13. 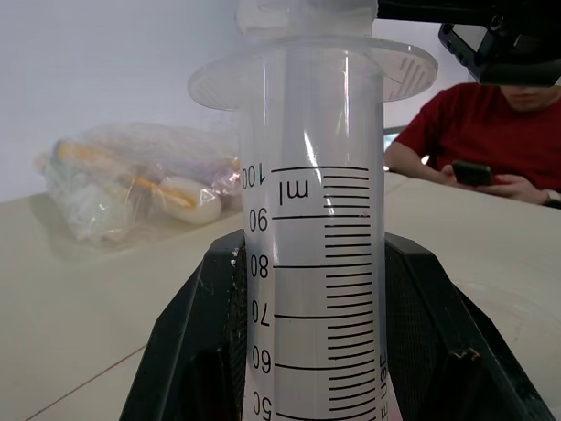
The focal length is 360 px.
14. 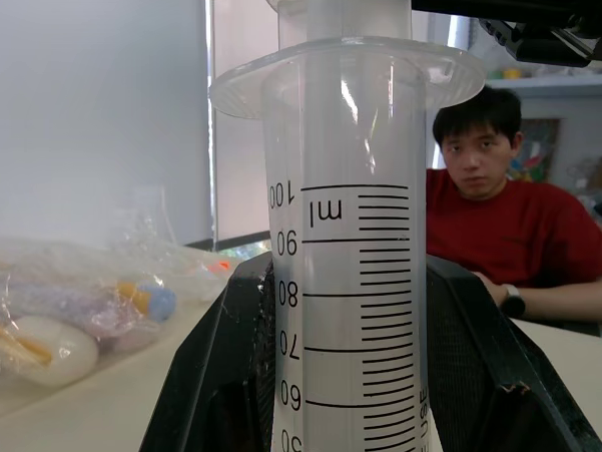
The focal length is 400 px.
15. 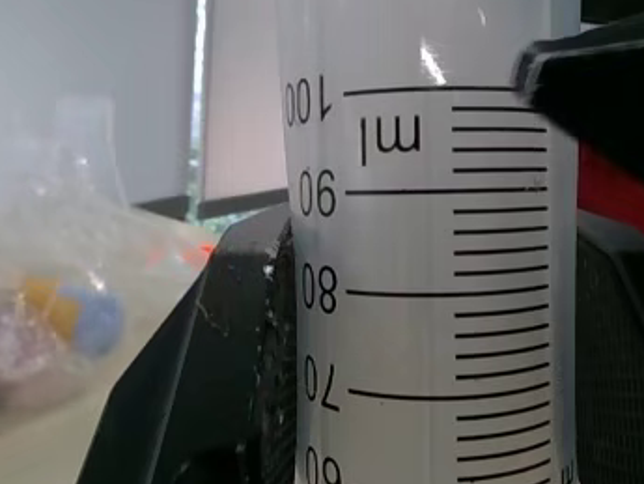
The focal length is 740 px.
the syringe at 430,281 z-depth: 79 mm
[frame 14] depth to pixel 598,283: 806 mm
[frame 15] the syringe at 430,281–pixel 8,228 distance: 413 mm
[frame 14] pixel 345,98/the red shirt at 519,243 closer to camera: Pixel 345,98
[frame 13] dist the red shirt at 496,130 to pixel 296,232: 1095 mm
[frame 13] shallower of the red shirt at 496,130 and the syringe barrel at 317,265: The syringe barrel
